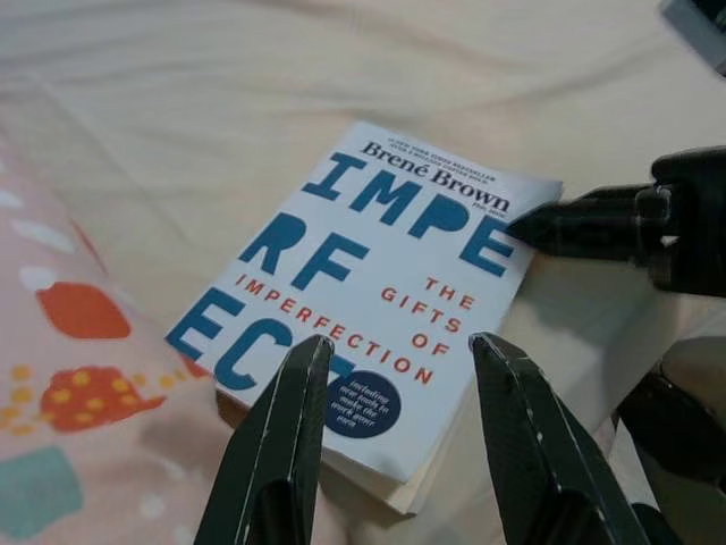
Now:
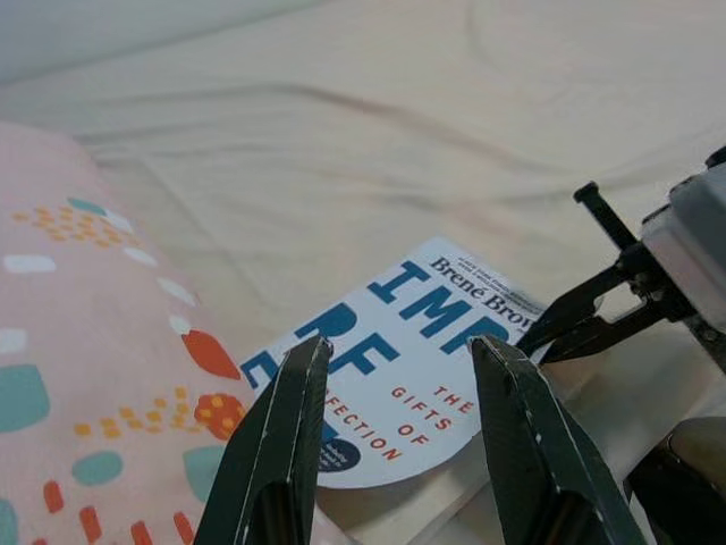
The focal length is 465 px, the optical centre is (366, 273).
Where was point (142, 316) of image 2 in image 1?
out of view
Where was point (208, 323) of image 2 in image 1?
[91, 270]
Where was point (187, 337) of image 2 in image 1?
[47, 294]
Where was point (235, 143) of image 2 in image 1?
[155, 63]
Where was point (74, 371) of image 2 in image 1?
out of view
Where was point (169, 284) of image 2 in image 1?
[35, 226]
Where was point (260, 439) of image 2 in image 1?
on the gripper
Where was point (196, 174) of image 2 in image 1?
[110, 101]
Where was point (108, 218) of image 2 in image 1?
out of view
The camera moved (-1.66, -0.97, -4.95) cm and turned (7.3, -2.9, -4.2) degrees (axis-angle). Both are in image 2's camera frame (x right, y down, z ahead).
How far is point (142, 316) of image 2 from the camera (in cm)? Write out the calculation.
Same point in image 1: out of view, so can't triangulate
Depth: about 19.1 cm
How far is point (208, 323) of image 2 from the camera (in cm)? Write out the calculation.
Same point in image 1: (91, 270)
Lens distortion: small
With the camera's turn undone = (91, 270) rotated by (-7.3, 2.9, 4.2) degrees = (120, 310)
Disparity in x = 120 - 208 = -88 px
Pixels from centre = 120 - 366 = -246 px
Depth = (focal length * move right - pixels from centre * move ahead) / disparity = (465 * (-1.66) - (-246) * (-4.95)) / (-88) = (-771.9 - 1217.7) / (-88) = -1989.6 / (-88) = 22.6 cm
